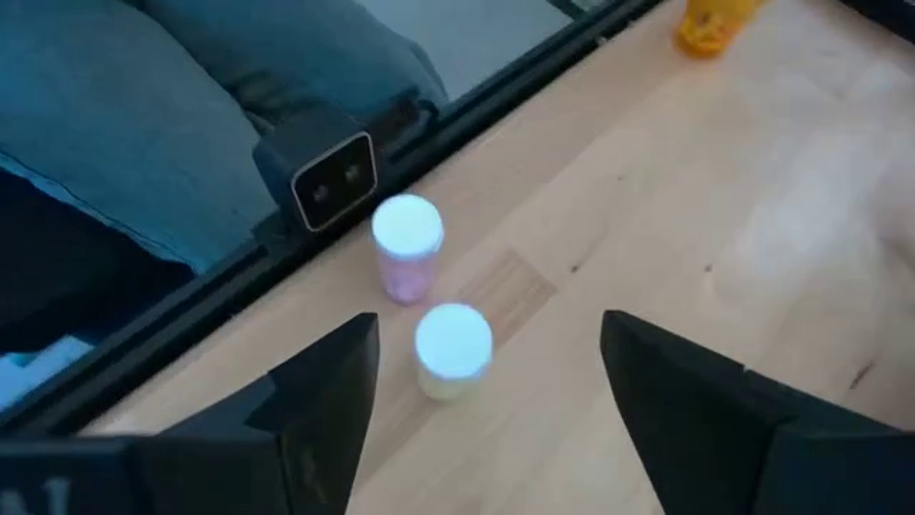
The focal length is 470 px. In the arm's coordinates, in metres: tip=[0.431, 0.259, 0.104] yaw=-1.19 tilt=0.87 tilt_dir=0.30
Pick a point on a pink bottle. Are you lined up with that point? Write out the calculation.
Pink bottle: pixel (405, 246)
Where the gripper would land if lowered straight down: (455, 422)
Error right in the image ≈ -0.025 m
Error up in the image ≈ 0.052 m
Image right, in the arm's axes = (cos(yaw), sin(yaw)) = (cos(-1.19), sin(-1.19)) = (0.372, -0.928)
Image up, in the arm's axes = (-sin(yaw), cos(yaw)) = (0.928, 0.372)
Move = error right × image right + error up × image up = -0.025 × (0.372, -0.928) + 0.052 × (0.928, 0.372) = (0.039, 0.043) m
Target = tip + move = (0.431, 0.259) + (0.039, 0.043) = (0.470, 0.302) m
Length of the move = √(0.039² + 0.043²) = 0.058 m
Lined up (within 0.02 m)? 0.058 ≥ 0.02, so no
